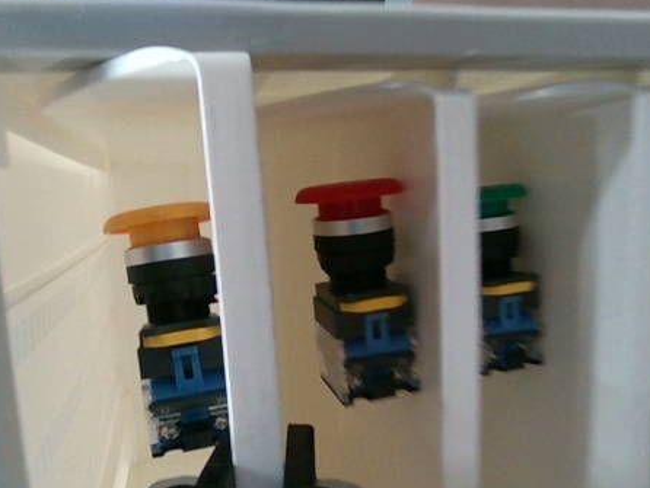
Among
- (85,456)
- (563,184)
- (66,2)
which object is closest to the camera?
(66,2)

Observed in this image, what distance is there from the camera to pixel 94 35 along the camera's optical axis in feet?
0.418

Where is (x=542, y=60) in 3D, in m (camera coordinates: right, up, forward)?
(0.061, 0.051, 0.162)

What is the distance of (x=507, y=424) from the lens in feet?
0.854

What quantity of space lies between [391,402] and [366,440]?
2.7 cm

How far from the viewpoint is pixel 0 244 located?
148 millimetres

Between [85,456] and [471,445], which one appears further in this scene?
[85,456]

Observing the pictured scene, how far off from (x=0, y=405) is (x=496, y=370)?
19.0 cm

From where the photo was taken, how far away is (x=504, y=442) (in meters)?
0.262

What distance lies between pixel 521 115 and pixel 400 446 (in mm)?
139

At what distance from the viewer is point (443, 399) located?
172 mm

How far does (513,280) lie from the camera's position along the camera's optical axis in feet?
0.774

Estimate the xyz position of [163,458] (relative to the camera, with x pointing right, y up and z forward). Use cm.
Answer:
(-9.8, -13.1, 33.5)

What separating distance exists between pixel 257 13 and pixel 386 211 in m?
0.091

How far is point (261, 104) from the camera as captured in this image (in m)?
0.190

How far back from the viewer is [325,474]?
0.824 ft

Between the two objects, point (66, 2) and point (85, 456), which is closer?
point (66, 2)
